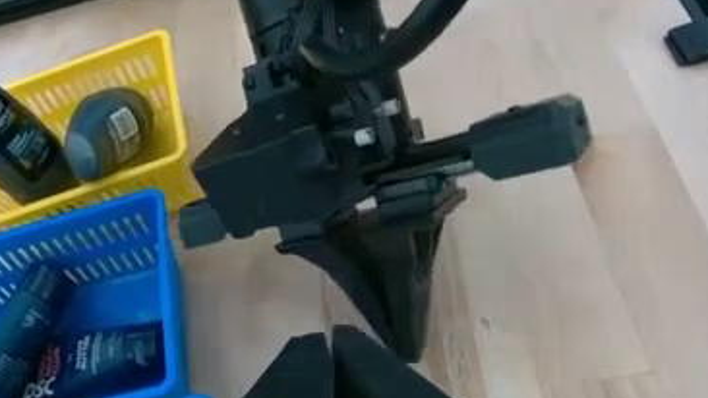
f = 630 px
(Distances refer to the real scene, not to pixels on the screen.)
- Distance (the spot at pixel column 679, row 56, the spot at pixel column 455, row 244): 16.8 cm
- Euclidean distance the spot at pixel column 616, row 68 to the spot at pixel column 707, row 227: 11.0 cm
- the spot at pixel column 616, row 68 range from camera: 38.6 cm
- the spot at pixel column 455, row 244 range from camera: 33.5 cm
